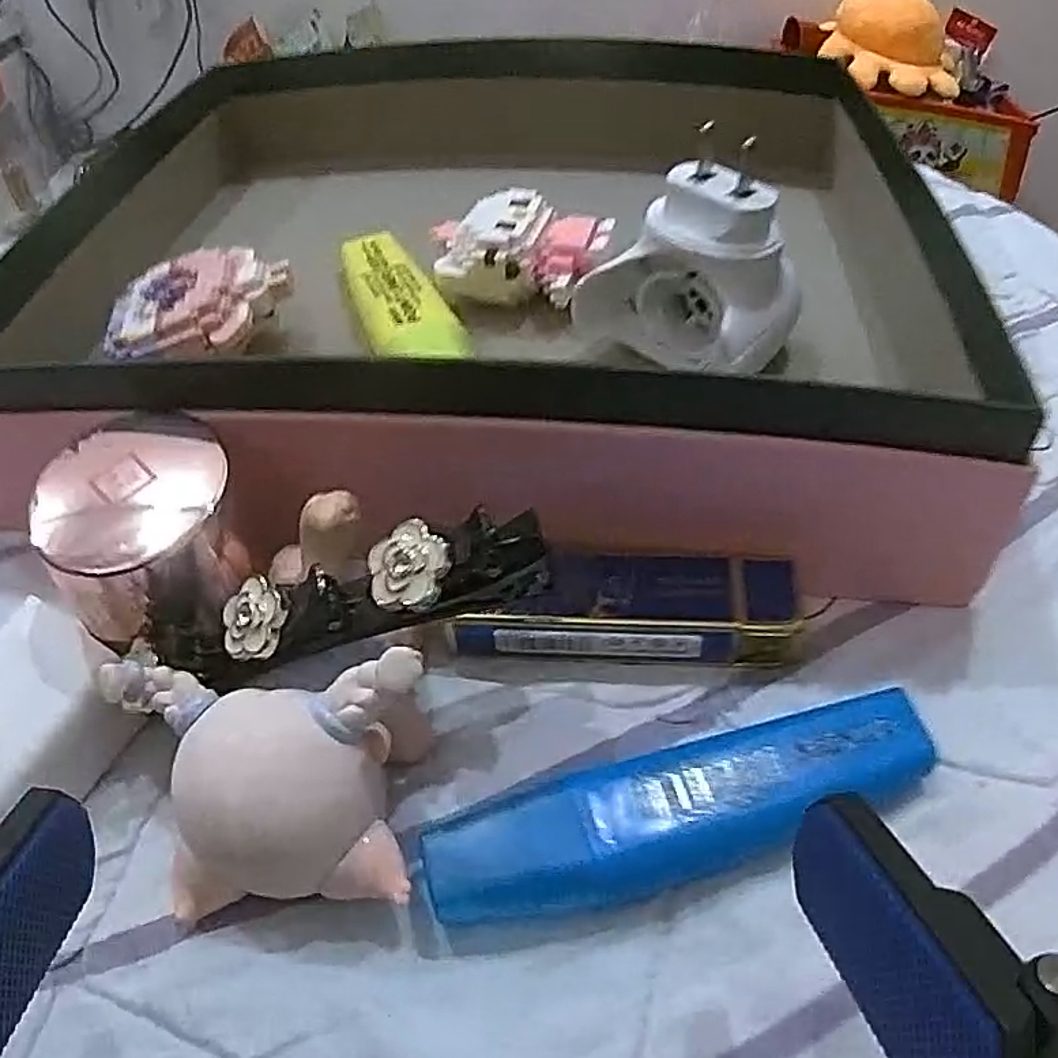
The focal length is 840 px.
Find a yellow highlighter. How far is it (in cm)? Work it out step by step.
Location: (396, 302)
Endpoints: (358, 318), (435, 287)
Apparent size = sqrt((435 - 358)^2 + (318 - 287)^2) = 83 px
Actual size: about 2.6 cm
Depth = focal length * actual size / apparent size = 840 * 2.6 / 83 = 26.3 cm
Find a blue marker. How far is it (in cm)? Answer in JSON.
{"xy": [601, 836], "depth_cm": 14.2}
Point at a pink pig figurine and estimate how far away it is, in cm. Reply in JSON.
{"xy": [275, 787], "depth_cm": 14.0}
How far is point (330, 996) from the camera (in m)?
0.14
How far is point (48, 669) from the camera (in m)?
0.17
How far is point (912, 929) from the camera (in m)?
0.07
